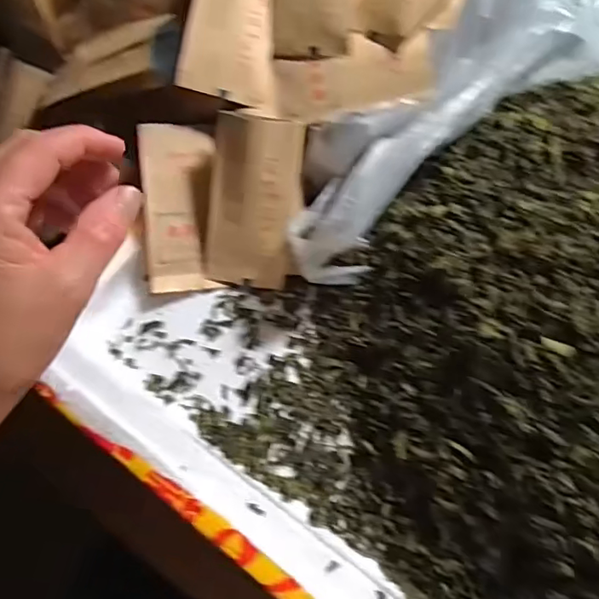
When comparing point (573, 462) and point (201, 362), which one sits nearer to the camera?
point (573, 462)

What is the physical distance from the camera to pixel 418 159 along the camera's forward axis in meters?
0.291

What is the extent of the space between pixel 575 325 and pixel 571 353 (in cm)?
1.3

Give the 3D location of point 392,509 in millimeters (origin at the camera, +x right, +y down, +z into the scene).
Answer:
(52, 116, 313)

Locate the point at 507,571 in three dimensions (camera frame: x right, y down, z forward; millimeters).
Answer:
(102, 132, 275)

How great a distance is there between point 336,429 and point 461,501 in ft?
0.272

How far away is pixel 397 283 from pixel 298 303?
0.241 ft

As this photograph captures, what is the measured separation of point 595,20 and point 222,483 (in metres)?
0.358

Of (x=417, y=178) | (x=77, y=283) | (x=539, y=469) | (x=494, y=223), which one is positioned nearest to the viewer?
(x=77, y=283)

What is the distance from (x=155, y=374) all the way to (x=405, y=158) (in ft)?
0.673

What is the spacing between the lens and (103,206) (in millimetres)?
246

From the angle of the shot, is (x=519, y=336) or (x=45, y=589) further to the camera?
(x=45, y=589)

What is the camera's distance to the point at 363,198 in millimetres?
289

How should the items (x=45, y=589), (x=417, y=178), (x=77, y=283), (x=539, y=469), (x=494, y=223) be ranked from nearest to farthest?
(x=77, y=283) < (x=539, y=469) < (x=494, y=223) < (x=417, y=178) < (x=45, y=589)

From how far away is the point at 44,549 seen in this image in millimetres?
472

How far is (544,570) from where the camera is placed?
26.4cm

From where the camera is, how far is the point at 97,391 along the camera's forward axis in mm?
335

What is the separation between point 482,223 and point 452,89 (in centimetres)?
7.8

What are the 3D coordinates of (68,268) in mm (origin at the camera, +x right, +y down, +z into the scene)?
(-97, -13, 229)

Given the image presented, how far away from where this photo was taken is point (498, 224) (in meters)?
0.295

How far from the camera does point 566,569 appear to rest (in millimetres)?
259

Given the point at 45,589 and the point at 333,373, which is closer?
the point at 333,373

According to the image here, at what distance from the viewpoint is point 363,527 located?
31.5 centimetres
